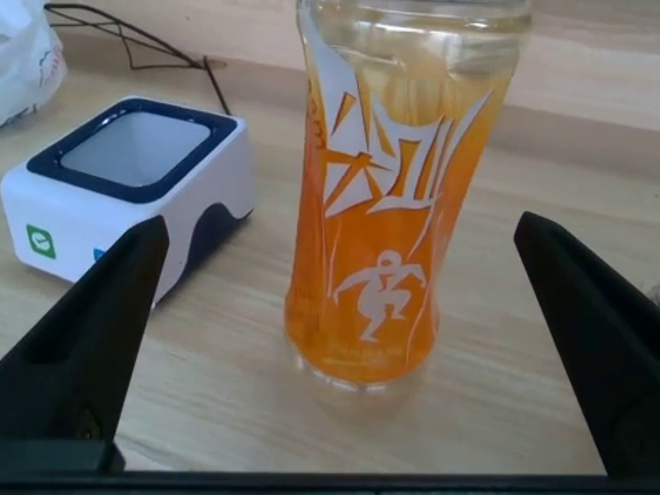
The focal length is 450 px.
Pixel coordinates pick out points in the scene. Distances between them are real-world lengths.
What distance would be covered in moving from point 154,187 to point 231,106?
0.945 ft

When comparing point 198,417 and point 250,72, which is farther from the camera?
point 250,72

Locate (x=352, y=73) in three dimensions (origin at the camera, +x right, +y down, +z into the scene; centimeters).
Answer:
(0.5, -4.5, 11.6)

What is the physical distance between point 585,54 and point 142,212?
1.562ft

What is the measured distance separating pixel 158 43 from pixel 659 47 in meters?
0.574

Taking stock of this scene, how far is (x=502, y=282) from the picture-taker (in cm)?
28.0

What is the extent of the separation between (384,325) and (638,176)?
356 mm

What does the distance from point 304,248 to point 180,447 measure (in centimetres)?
10.1

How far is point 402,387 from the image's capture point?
0.706ft

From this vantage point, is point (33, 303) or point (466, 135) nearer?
point (466, 135)

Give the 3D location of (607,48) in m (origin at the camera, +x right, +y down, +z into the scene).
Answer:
(0.278, -0.200, 0.463)

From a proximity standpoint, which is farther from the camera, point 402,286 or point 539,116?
point 539,116

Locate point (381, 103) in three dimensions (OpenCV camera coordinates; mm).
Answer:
(13, -37, 118)

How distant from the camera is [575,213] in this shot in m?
0.350

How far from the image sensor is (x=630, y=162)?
0.425 m

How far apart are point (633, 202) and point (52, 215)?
41.0cm

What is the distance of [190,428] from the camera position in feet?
0.626

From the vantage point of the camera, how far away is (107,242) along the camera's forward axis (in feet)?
0.675

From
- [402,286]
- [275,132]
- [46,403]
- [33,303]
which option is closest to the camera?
[46,403]

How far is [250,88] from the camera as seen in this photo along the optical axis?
52.2cm

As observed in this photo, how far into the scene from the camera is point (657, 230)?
1.122 feet

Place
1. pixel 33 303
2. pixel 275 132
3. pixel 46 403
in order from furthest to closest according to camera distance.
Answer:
pixel 275 132
pixel 33 303
pixel 46 403

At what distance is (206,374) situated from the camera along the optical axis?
0.694 feet
